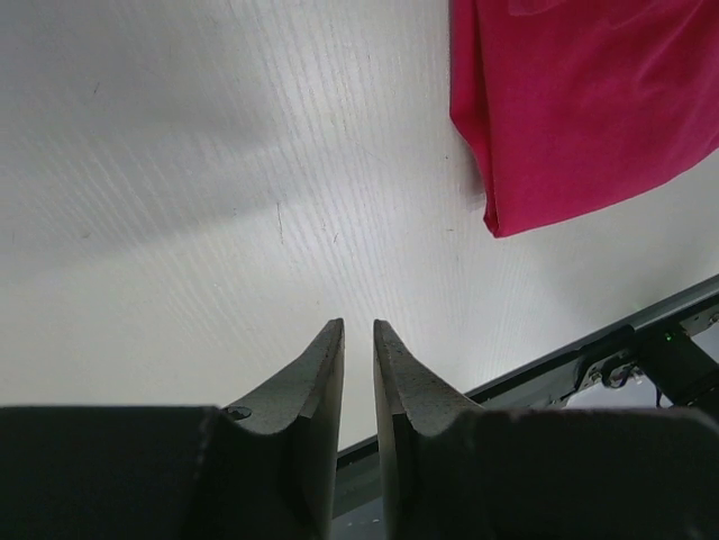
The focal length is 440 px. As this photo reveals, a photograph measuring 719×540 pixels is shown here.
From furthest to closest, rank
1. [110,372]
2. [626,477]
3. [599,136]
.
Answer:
[110,372], [599,136], [626,477]

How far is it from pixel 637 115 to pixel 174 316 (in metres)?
0.237

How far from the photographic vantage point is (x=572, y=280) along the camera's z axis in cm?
34.0

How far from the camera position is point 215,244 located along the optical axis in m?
0.195

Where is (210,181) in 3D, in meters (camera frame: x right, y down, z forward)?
(-0.057, -0.041, 0.172)

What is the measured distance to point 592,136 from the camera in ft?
0.635

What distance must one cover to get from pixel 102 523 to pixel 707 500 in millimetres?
39

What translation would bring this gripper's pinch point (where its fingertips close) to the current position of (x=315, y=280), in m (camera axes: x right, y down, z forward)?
(-0.020, -0.019, 0.085)

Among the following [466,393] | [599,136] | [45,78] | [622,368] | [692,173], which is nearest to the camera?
[45,78]

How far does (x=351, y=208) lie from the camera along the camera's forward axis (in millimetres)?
208

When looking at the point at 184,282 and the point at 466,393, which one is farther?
the point at 466,393

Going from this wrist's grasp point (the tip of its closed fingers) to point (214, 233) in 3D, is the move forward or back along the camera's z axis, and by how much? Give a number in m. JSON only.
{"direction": "forward", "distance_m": 0.041}

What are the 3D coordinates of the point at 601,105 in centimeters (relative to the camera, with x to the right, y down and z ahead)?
(10.6, -7.7, 18.4)

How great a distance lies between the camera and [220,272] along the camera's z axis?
0.207 m

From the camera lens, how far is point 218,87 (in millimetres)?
149

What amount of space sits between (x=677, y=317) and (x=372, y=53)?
0.490 m

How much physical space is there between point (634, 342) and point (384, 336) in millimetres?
463

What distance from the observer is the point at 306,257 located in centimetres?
22.0

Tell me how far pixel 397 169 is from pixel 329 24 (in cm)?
7.1

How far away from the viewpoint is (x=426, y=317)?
301mm

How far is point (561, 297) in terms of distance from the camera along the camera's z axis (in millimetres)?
354

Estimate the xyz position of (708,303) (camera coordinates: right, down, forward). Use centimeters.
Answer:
(39.6, 1.9, 47.9)

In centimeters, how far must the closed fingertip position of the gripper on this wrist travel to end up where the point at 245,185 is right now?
7.8

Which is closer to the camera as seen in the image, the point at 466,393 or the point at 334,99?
the point at 334,99

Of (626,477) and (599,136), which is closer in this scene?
(626,477)

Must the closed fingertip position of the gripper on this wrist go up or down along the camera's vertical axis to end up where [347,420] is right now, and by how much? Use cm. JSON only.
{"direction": "down", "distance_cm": 9.6}

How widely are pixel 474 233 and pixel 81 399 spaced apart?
0.235 metres
